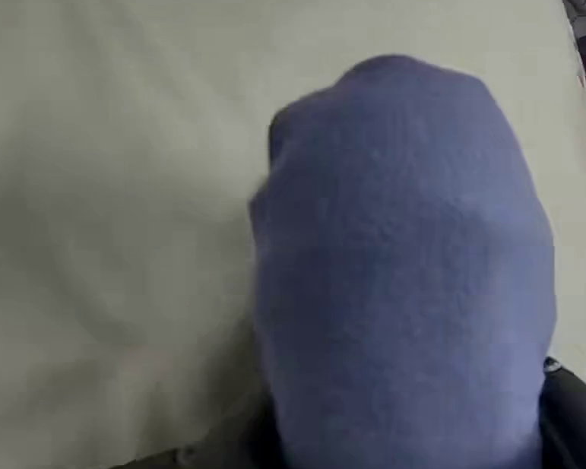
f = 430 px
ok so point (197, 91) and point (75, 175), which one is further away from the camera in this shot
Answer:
point (197, 91)
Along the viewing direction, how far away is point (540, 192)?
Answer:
~421mm
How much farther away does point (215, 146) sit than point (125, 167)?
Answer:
~25mm
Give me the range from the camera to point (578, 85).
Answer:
~752mm
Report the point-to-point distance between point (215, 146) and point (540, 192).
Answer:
~396mm
